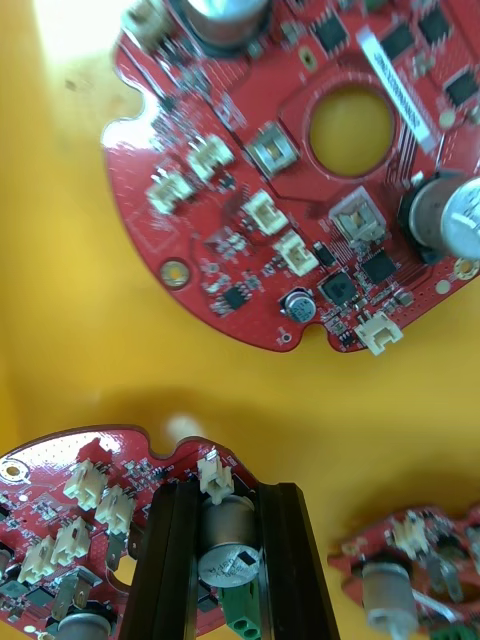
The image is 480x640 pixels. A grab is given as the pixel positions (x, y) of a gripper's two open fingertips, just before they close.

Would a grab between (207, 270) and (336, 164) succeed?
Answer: Yes

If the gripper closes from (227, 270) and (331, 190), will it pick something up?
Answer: Yes

